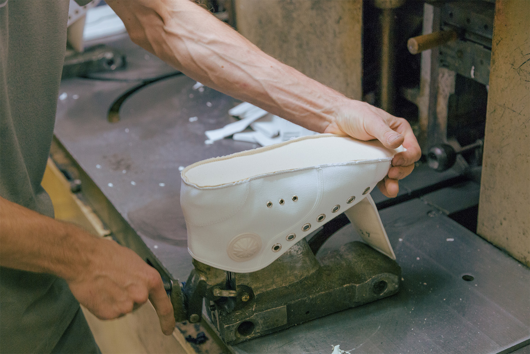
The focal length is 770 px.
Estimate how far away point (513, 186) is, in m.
1.05
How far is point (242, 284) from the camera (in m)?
0.96
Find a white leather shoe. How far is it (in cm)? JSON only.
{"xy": [280, 199], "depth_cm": 92.3}
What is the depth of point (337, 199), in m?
0.95
